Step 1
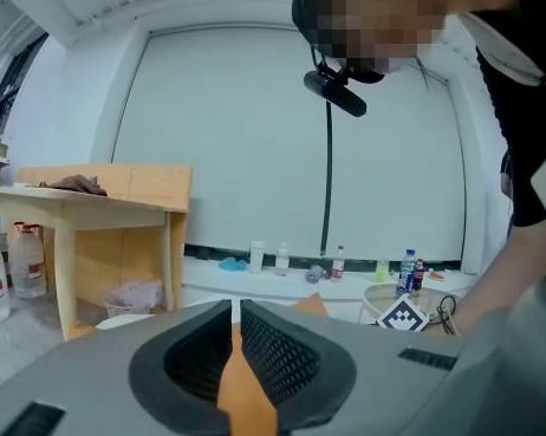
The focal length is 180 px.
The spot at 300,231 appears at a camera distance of 49.0 inches.
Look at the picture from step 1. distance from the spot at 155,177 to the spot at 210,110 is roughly 26.8 inches
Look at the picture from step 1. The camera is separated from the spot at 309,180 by 49.3 inches.
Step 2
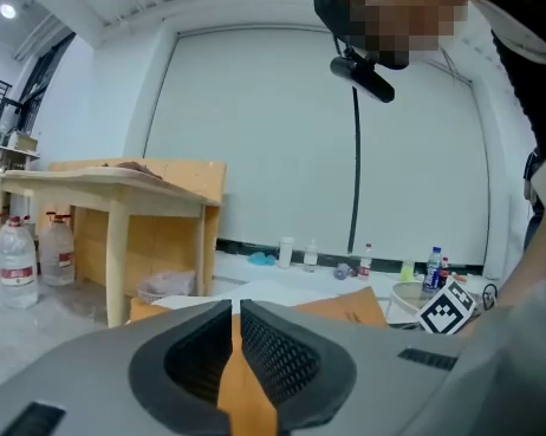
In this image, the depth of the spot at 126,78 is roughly 39.9 inches.
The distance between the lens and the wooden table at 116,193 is 12.3 inches.
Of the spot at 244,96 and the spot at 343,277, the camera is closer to the spot at 343,277.
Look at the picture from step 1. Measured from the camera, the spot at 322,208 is 49.7 inches away.
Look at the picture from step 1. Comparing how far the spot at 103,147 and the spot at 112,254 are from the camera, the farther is the spot at 103,147.
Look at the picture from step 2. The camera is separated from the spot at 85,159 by 38.1 inches.
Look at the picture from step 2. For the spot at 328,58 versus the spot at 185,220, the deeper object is the spot at 328,58.
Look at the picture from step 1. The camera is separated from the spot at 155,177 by 35.3 inches.
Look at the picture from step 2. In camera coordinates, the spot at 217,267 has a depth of 40.7 inches.
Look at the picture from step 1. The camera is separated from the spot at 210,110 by 45.7 inches.
